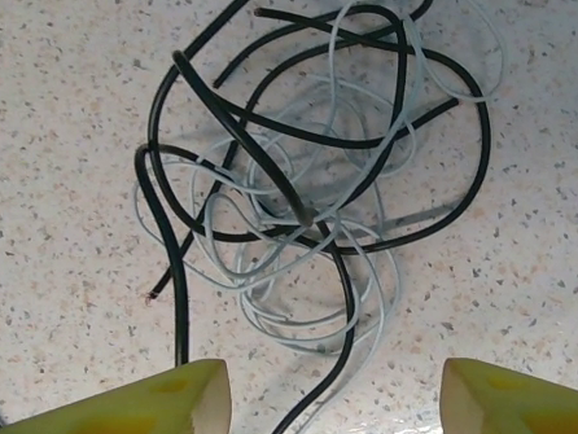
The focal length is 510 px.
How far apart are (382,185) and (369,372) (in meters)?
0.073

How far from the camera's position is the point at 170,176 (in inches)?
8.63

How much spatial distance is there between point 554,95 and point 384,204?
0.247ft

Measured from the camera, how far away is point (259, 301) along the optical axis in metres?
0.209

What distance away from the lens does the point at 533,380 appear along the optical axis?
7.8 cm

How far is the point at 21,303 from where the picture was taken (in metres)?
0.238

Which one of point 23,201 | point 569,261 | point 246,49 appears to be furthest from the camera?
point 23,201

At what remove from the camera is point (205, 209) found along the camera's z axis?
0.211 m

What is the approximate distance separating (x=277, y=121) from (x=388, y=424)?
0.418 feet

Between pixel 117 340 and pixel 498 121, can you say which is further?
pixel 117 340

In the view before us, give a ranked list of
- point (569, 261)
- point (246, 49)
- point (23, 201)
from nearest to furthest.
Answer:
point (569, 261), point (246, 49), point (23, 201)

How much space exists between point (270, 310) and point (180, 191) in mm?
63

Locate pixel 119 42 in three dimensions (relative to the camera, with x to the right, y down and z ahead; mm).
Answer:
(-74, -77, 225)

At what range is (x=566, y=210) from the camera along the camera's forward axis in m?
0.180

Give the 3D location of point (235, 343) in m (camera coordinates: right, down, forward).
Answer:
(-0.022, 0.052, 0.212)

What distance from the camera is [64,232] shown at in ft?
0.762

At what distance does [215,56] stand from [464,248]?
5.05 inches

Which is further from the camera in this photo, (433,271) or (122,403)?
(433,271)

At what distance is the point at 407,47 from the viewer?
0.628 feet

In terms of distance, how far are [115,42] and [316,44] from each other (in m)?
0.091

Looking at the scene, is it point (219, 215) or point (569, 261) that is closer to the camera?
point (569, 261)

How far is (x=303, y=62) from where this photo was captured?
20.4cm

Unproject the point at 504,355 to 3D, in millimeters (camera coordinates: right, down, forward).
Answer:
(81, 52, 185)
